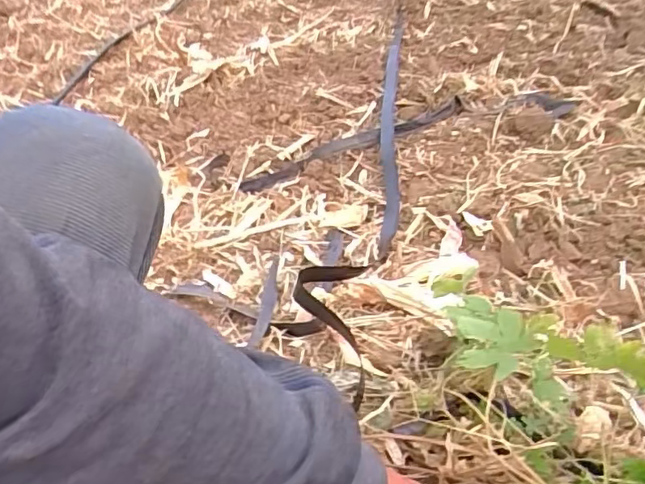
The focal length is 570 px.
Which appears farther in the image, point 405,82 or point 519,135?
point 405,82

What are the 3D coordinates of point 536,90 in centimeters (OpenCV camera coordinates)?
(53.8, -38.1, 143.1)

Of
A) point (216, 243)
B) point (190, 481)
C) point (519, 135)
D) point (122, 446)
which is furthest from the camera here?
point (519, 135)

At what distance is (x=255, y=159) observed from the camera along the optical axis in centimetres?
130.1

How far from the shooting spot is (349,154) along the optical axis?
4.227 ft

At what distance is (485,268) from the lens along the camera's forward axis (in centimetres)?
96.1

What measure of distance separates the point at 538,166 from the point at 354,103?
51.2 centimetres

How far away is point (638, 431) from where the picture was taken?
0.58 metres

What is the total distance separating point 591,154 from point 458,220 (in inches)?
14.25

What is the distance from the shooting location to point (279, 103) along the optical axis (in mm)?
1531

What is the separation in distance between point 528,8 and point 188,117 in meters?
1.49

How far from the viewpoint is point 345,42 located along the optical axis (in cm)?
198.1

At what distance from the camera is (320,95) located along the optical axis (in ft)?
4.90

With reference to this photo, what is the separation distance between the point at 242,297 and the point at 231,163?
0.54m

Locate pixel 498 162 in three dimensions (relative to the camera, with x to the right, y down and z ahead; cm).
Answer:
(37.1, -16.9, 120.7)

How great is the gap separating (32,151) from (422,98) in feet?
4.10

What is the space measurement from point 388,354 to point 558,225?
1.508ft

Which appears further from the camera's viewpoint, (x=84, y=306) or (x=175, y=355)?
(x=175, y=355)

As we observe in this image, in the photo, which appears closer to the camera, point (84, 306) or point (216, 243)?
point (84, 306)

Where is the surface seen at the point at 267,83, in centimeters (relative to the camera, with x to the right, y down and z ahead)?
(-15.5, -44.5, 160.4)

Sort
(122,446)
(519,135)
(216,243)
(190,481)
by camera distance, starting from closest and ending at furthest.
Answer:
(122,446), (190,481), (216,243), (519,135)

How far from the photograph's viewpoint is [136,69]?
69.06 inches

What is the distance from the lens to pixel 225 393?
0.32 m
